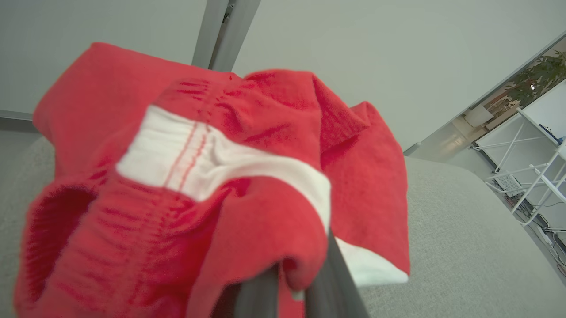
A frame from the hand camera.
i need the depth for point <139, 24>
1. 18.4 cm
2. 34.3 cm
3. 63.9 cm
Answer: 2. 34.3 cm
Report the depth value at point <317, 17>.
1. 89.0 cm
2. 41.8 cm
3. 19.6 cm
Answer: 2. 41.8 cm
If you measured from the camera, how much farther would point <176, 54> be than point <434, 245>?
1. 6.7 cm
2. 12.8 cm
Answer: 2. 12.8 cm
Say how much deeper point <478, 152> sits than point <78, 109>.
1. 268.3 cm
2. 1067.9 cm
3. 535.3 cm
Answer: 1. 268.3 cm
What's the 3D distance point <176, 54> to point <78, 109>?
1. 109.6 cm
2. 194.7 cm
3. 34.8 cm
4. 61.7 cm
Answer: 3. 34.8 cm
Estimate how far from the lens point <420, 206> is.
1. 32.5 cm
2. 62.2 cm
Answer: 1. 32.5 cm
